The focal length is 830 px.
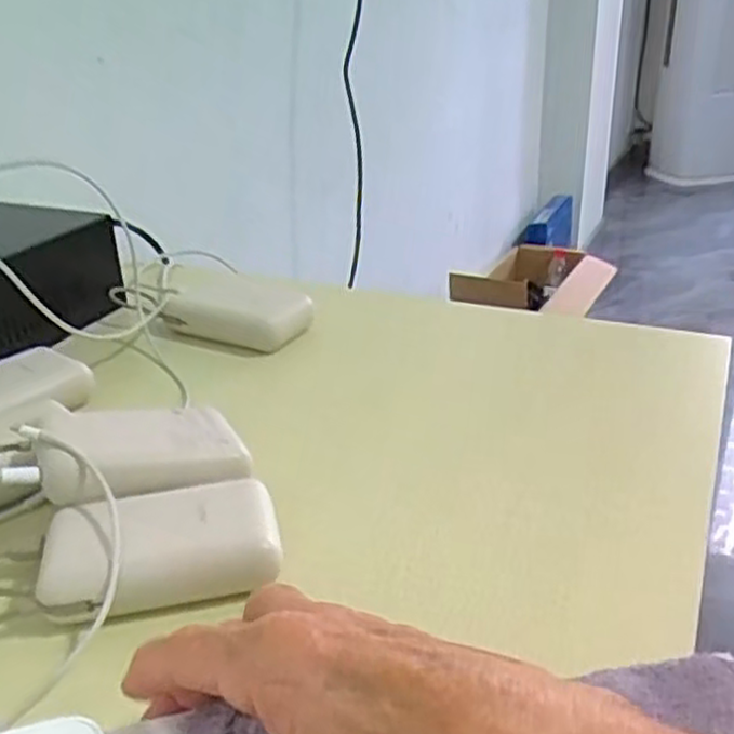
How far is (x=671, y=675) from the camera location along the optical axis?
11.86 inches

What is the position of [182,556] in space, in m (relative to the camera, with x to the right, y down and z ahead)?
(-0.079, 0.081, 0.359)

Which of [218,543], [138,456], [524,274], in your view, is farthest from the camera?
[524,274]

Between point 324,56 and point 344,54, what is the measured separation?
0.111 feet

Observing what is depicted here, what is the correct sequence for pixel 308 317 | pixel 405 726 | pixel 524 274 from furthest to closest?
1. pixel 524 274
2. pixel 308 317
3. pixel 405 726

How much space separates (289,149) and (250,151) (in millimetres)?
75

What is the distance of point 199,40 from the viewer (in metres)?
1.28

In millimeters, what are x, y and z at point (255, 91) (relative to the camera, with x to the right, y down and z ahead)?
(-177, -438, 1330)

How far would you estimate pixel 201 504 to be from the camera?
387mm

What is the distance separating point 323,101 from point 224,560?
1.05 m

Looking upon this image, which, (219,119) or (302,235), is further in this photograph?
(302,235)

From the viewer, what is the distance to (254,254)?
1.57 meters

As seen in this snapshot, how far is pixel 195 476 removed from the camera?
1.373 feet

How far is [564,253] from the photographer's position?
88.97 inches

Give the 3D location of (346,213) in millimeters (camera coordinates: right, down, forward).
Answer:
(-36, -269, 1461)

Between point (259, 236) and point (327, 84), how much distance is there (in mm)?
359

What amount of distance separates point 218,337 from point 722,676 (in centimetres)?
41.2

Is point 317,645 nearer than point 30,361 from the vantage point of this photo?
Yes

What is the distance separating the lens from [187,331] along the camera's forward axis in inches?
24.42

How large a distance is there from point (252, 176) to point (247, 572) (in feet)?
3.86

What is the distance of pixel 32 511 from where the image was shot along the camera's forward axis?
1.352ft

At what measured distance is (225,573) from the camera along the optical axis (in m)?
0.36

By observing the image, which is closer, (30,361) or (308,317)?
(30,361)
